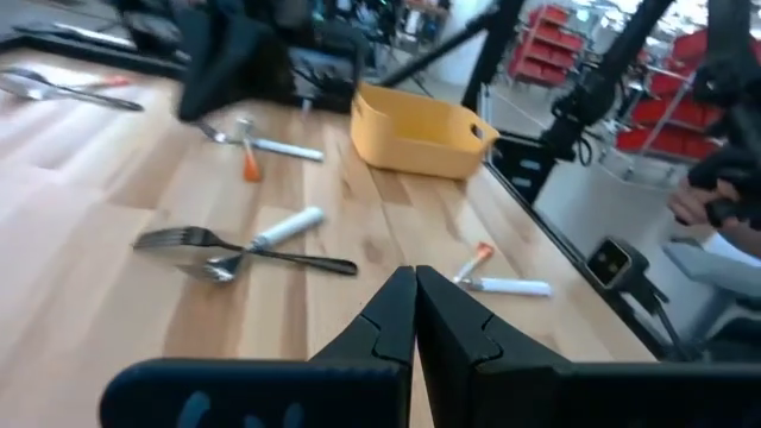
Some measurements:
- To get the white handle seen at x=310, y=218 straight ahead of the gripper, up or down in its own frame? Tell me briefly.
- You'd move down.
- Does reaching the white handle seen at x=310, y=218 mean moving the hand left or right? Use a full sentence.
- For alignment with the white handle seen at x=310, y=218, the direction of travel is left.
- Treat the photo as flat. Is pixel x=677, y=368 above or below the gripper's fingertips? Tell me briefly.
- Pixel x=677, y=368 appears below the gripper's fingertips in the photo.
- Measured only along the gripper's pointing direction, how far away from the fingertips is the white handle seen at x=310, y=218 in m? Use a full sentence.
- Depth-wise, along the approach, the white handle seen at x=310, y=218 lies in front of the fingers by 0.27 m.
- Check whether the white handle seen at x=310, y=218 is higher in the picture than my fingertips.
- Yes.
